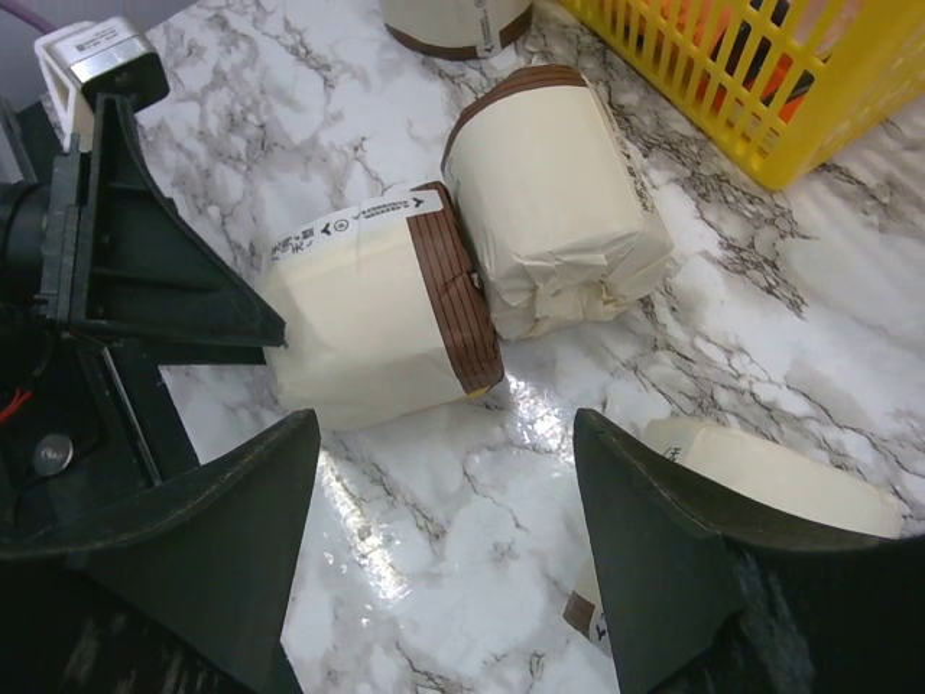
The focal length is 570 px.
- Drag the yellow basket @ (x=782, y=80) horizontally toward the nearest side edge of the frame. Which of its sides is at the back, left or right? Return JSON.
- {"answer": "left"}
- If the robot was trying to centre the yellow basket @ (x=782, y=80), did its aim overshoot to the left? Return JSON.
- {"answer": "yes"}
